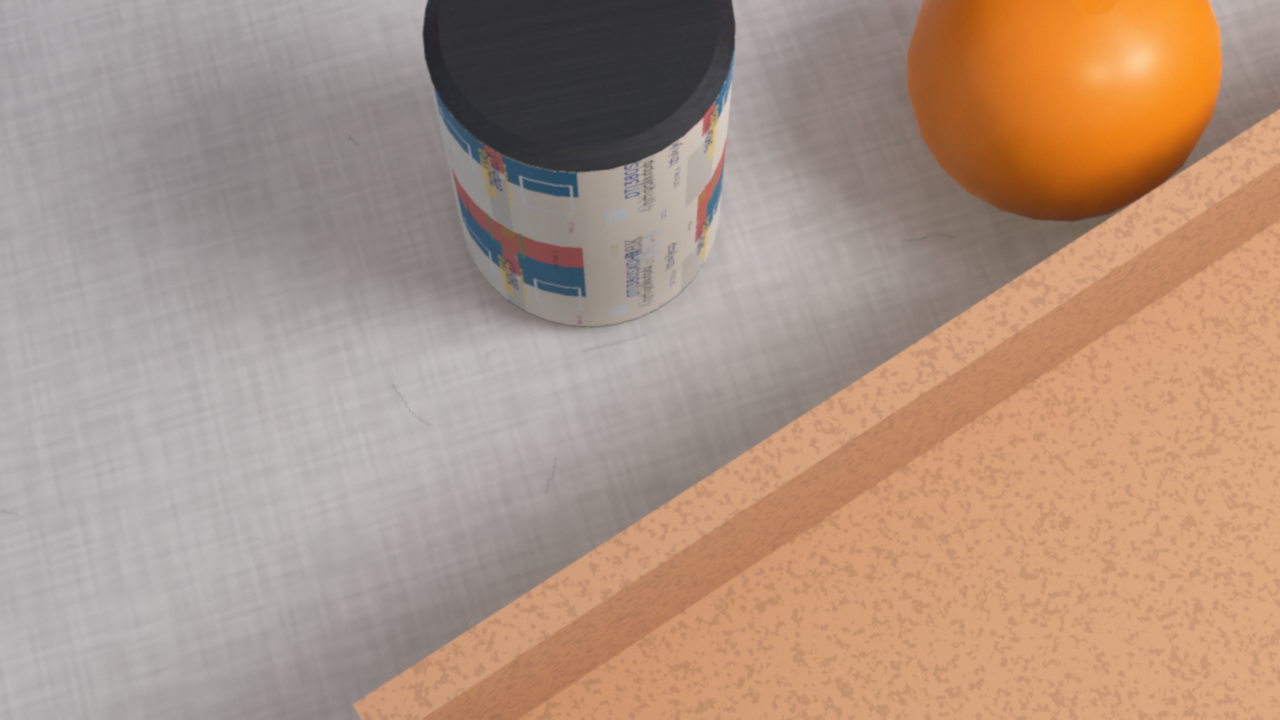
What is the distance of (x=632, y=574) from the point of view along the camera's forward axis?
43.4 cm

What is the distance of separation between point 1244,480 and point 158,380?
0.301 m

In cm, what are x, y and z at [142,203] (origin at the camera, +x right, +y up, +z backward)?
(-14.4, 4.5, -54.8)

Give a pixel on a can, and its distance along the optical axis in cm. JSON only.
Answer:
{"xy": [584, 145], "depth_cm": 43.2}

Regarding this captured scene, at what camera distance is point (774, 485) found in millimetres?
441

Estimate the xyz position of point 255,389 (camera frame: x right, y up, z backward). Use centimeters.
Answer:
(-10.7, -0.8, -52.9)

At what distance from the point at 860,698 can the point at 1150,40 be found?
0.608 ft

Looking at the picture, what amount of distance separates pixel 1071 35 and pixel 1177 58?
2.9 cm

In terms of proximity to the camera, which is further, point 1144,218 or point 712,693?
point 712,693

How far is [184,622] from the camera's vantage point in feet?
1.661

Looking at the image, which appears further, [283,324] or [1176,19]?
[283,324]

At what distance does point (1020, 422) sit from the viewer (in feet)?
1.712

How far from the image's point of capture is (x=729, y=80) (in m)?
0.451

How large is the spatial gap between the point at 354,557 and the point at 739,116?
0.170 m

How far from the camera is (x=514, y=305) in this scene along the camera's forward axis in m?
0.537

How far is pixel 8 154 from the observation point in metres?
0.553

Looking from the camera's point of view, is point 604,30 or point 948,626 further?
point 948,626

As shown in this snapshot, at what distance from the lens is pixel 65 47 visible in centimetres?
56.5
